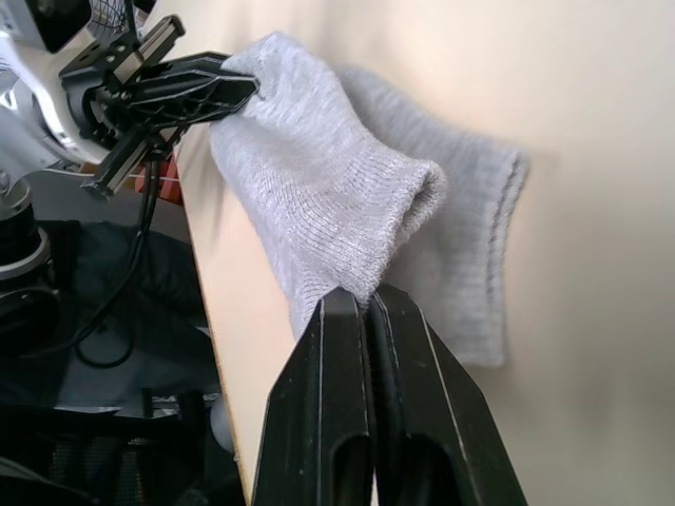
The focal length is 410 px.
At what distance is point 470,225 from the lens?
12.6cm

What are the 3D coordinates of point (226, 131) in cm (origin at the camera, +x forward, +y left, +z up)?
(19.7, 5.4, 5.7)

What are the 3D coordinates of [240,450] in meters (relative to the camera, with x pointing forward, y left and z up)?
(0.207, 0.050, -0.101)

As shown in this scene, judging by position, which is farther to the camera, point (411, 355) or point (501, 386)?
point (501, 386)

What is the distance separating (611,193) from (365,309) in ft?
0.25

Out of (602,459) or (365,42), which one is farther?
(365,42)

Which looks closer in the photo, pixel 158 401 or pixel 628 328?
pixel 628 328

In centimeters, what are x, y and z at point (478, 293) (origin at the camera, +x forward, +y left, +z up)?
(12.0, -4.0, -1.3)

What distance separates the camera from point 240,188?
0.16 meters

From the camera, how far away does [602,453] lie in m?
0.10

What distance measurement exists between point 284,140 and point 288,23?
0.490ft

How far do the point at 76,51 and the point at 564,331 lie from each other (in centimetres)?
26.0

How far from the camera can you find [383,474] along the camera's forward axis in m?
0.06

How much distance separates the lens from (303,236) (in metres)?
0.11

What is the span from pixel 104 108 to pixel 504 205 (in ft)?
0.66

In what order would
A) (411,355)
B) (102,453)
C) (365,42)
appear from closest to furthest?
(411,355)
(365,42)
(102,453)

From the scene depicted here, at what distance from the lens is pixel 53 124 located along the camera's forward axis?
0.22 m

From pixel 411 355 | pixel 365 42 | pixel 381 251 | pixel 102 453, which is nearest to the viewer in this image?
pixel 411 355

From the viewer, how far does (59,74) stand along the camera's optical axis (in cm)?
20.7

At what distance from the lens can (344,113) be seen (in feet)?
0.48

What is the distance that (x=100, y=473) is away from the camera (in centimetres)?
47.8

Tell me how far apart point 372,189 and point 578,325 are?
0.212 ft

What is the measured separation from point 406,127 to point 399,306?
0.330 ft
